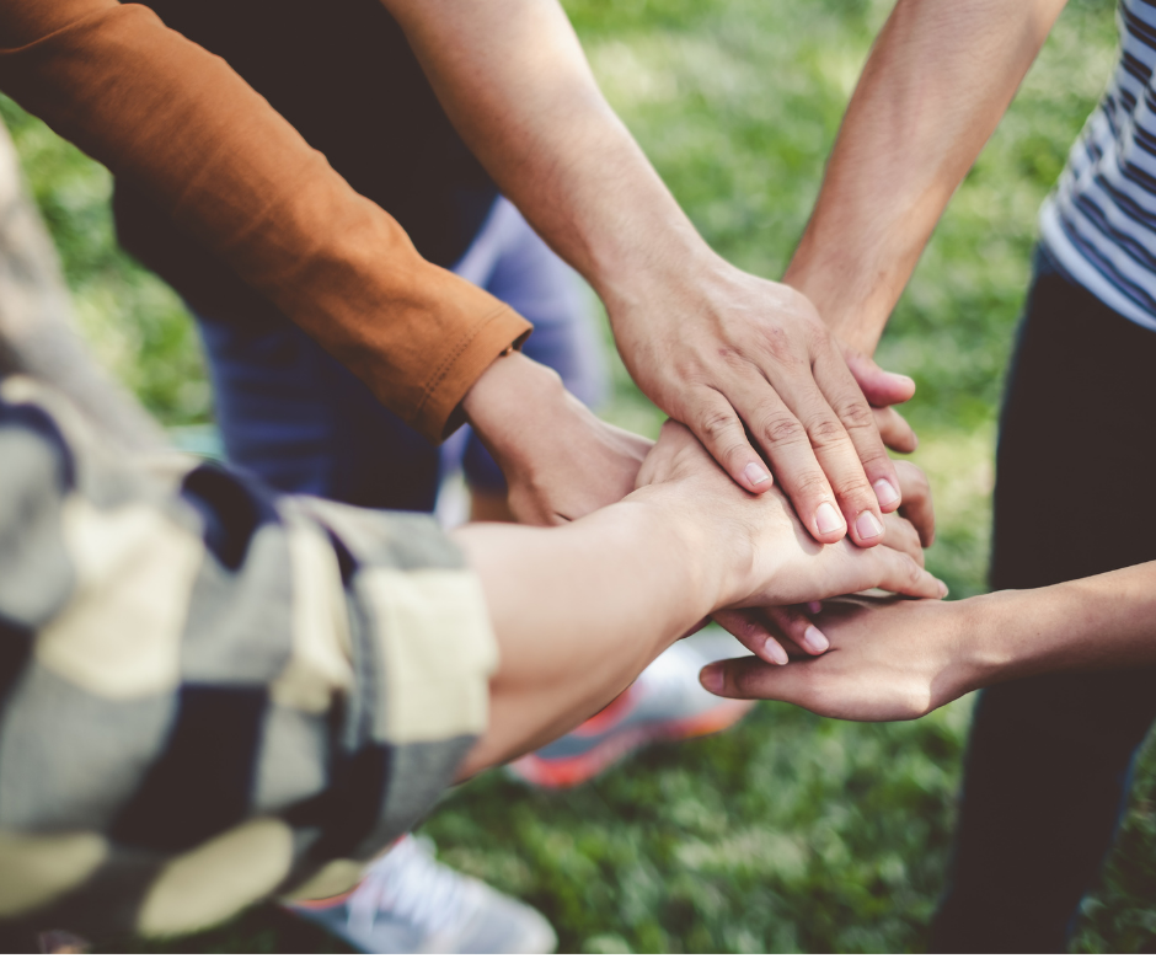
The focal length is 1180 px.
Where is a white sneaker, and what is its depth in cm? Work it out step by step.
Position in the image: (431, 911)
Edges: (285, 906), (551, 926)
Size in pixels = sqrt((551 - 285)**2 + (926 - 906)**2) = 267 px
Physical size ~ 20.7 cm
Depth = focal length * physical size / size in pixels = 1180 * 20.7 / 267 = 91.5 cm
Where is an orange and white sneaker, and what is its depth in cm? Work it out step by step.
Position in the image: (638, 718)
Edges: (523, 780), (744, 652)
Size in pixels = sqrt((744 - 523)**2 + (780 - 652)**2) = 255 px
Physical size ~ 22.8 cm
Depth = focal length * physical size / size in pixels = 1180 * 22.8 / 255 = 105.5 cm
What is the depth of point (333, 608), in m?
0.474
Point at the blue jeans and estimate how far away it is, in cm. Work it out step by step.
Position in the image: (349, 423)
Edges: (228, 453), (585, 305)
Size in pixels = sqrt((585 - 228)**2 + (453 - 305)**2) = 386 px
Physical size ~ 27.7 cm
Depth = focal length * physical size / size in pixels = 1180 * 27.7 / 386 = 84.7 cm
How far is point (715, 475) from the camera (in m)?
0.682
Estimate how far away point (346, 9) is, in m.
0.716
